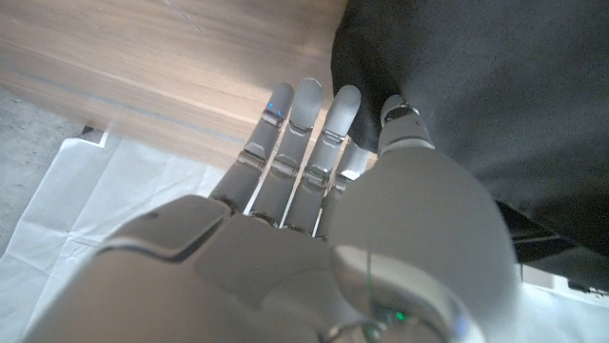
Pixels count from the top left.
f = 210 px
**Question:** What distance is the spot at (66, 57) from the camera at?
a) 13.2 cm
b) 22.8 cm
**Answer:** b

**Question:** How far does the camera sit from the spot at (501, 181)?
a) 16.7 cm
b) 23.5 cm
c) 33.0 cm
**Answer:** a

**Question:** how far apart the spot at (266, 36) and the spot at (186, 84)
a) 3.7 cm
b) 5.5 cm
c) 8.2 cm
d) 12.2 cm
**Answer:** d

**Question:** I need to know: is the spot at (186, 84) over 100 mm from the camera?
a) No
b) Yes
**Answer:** b

